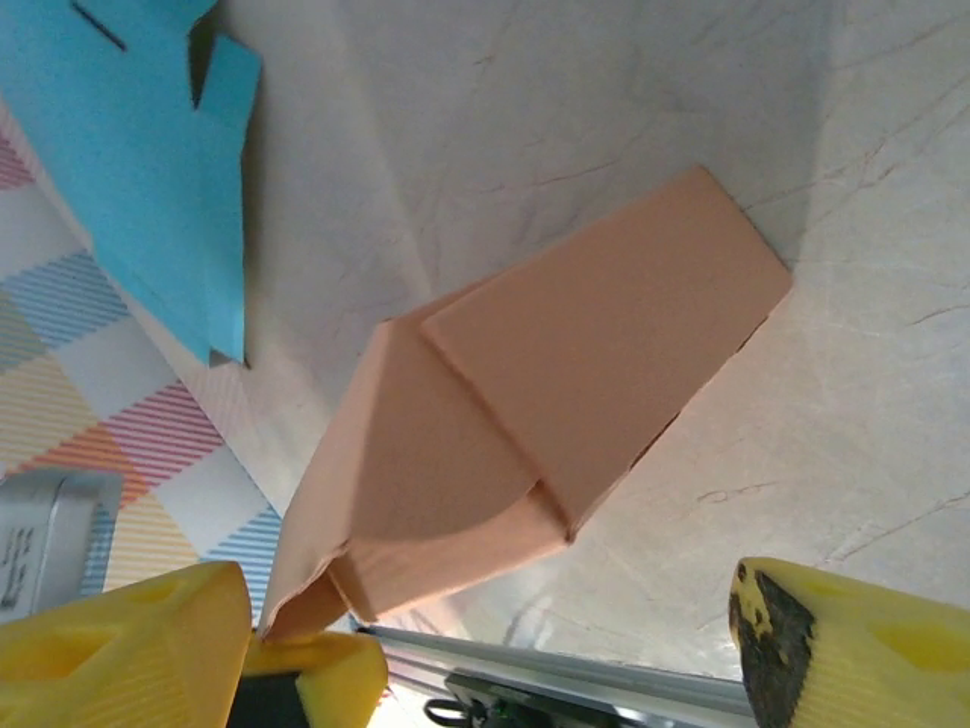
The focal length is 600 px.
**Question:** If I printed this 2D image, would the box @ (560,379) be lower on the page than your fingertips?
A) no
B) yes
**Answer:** A) no

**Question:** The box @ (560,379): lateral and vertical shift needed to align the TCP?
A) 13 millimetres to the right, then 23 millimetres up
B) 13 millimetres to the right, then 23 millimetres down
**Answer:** A) 13 millimetres to the right, then 23 millimetres up

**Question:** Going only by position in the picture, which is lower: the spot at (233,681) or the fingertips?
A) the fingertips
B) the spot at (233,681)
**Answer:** B) the spot at (233,681)

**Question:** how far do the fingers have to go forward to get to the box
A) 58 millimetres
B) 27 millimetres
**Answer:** B) 27 millimetres

